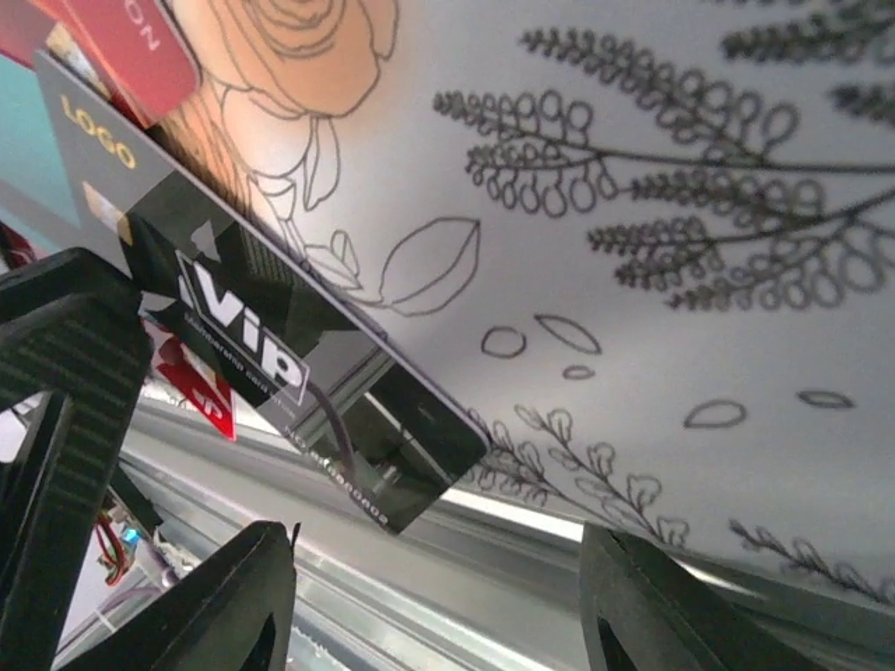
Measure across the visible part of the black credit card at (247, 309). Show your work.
True span ≈ 8.7 cm
Opposite edges: (58, 139), (447, 489)
Span in the image = √((447 - 58)² + (489 - 139)²) = 523 px
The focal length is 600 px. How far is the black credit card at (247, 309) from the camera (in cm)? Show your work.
Distance = focal length · true span / span in the image = 600 · 8.7 / 523 = 10.0 cm
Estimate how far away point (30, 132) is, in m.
0.107
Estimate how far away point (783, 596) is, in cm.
6.4
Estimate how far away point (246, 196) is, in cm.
7.8
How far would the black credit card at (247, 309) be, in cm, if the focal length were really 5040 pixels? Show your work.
Distance = focal length · true span / span in the image = 5040 · 8.7 / 523 = 83.8 cm
